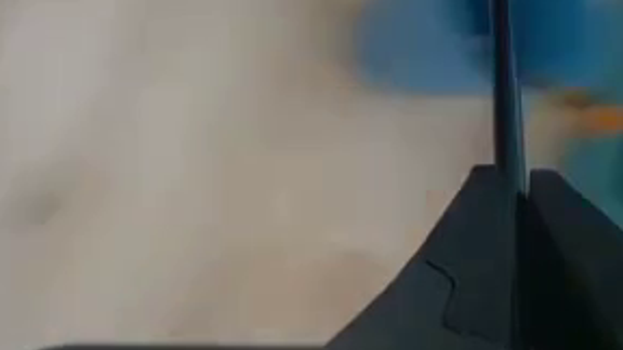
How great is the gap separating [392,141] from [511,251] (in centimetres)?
31.1

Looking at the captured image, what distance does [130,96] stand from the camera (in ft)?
1.107

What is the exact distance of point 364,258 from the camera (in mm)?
380

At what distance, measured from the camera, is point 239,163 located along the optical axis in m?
0.356

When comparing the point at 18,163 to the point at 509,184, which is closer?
the point at 509,184

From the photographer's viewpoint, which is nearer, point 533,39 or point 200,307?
point 533,39

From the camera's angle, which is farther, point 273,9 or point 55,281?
point 273,9

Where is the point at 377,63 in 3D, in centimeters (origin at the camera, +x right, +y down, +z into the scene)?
(3.4, -5.7, 35.5)

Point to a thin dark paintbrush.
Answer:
[498,11]

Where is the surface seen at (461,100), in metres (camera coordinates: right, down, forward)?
(0.088, -0.043, 0.402)

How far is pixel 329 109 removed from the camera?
372 millimetres

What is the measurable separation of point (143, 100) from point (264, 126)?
0.057m

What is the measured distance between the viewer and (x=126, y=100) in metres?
0.337

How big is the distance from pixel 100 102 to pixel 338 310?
15.4cm

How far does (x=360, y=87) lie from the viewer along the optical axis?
379 millimetres

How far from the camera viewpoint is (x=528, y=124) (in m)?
0.420

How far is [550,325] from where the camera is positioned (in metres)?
0.081

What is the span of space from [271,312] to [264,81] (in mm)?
114
